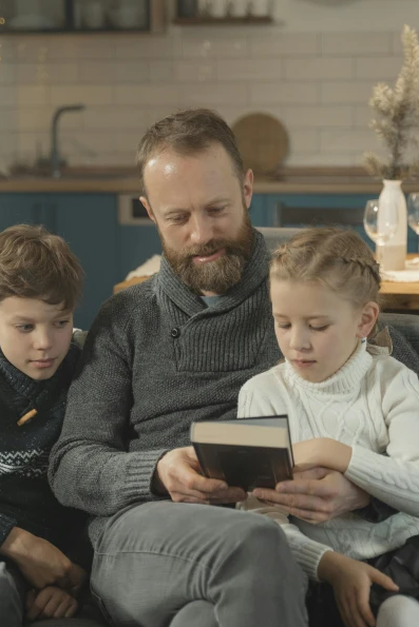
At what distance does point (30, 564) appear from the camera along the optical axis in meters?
1.70

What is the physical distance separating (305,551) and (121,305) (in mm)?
636

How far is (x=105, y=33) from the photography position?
17.1 ft

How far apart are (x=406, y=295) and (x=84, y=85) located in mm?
3225

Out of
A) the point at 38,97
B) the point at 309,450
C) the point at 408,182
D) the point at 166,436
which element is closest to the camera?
the point at 309,450

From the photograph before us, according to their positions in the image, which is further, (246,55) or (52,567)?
(246,55)

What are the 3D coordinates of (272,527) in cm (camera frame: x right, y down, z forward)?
(9, 31, 144)

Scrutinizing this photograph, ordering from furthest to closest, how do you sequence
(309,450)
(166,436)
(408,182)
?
(408,182) → (166,436) → (309,450)

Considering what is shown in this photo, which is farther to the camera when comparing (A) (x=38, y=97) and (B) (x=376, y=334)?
(A) (x=38, y=97)

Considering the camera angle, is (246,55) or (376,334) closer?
(376,334)

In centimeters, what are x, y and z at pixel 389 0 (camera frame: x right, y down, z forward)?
(94, -162, 530)

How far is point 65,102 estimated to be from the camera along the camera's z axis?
5.60 meters

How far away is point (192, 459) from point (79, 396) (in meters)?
0.34

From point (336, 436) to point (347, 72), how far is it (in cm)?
401

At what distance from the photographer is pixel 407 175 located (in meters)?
3.20

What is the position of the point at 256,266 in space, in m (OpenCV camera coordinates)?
(0.09, -0.09, 1.95)

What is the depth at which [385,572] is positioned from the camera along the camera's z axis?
161 cm

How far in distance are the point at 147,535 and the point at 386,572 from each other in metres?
0.39

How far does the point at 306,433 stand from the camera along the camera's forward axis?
1.70 m

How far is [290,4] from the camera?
538 cm

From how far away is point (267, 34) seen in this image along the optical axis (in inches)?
213

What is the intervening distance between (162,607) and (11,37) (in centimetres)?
450

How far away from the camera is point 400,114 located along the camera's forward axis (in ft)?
10.3
